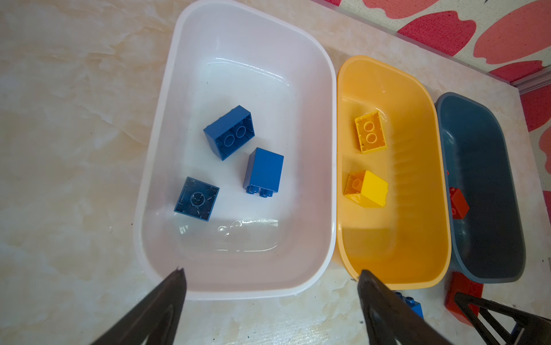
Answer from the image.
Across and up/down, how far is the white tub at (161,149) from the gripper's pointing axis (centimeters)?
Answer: In the end effector's frame, pointing the fingers straight at the white tub at (161,149) calls for a shift of 8.6 centimeters to the left and 3.2 centimeters up.
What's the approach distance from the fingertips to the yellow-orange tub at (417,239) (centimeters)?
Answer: 12.7 centimeters from the fingertips.
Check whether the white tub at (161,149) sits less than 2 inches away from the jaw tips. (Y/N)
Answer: N
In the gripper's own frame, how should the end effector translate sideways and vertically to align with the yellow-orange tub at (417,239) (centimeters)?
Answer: You'd move 19.8 centimeters to the right and 10.7 centimeters down.
